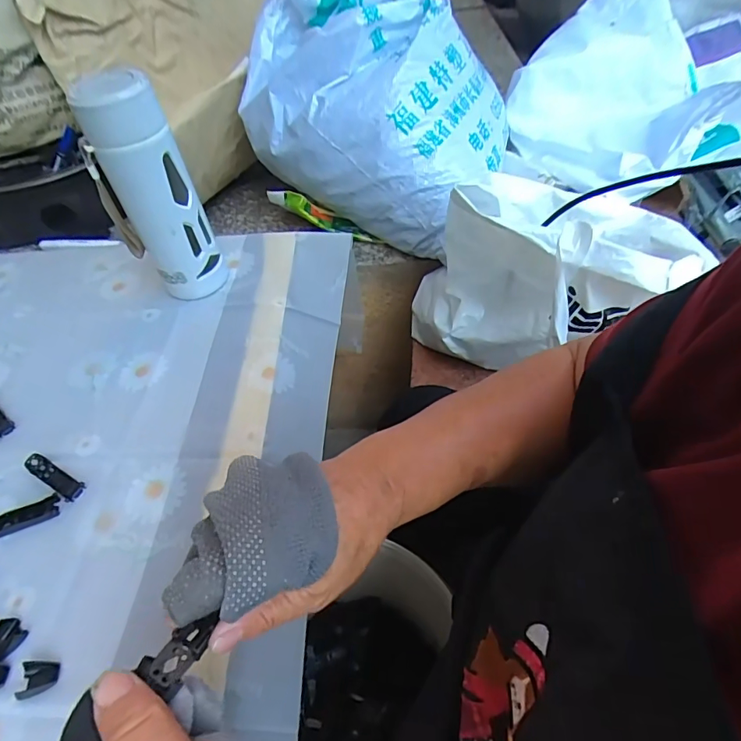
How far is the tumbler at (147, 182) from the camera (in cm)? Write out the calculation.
Edges: (97, 71), (191, 299)
Physical size ≈ 24.6 cm
Apparent size = √((191 - 97)² + (299 - 71)²) = 247 px
Focal length ≈ 470 px
Distance = focal length · physical size / apparent size = 470 · 24.6 / 247 = 46.8 cm
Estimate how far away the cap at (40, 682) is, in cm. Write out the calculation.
Edges: (15, 698), (59, 663)
Physical size ≈ 3.6 cm
Apparent size = √((59 - 15)² + (698 - 663)²) = 56 px
Distance = focal length · physical size / apparent size = 470 · 3.6 / 56 = 30.2 cm
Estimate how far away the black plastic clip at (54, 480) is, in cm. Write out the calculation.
Edges: (26, 459), (80, 495)
Physical size ≈ 5.5 cm
Apparent size = √((80 - 26)² + (495 - 459)²) = 65 px
Distance = focal length · physical size / apparent size = 470 · 5.5 / 65 = 39.8 cm
